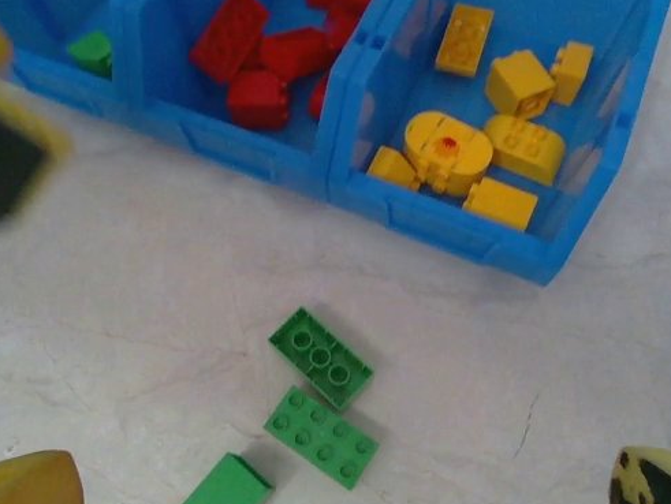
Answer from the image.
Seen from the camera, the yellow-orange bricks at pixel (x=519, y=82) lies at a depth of 0.40 meters.
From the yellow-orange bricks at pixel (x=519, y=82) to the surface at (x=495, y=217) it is 0.12 meters.
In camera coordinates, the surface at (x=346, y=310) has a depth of 0.37 meters.
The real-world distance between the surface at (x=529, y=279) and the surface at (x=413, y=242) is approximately 0.08 meters.
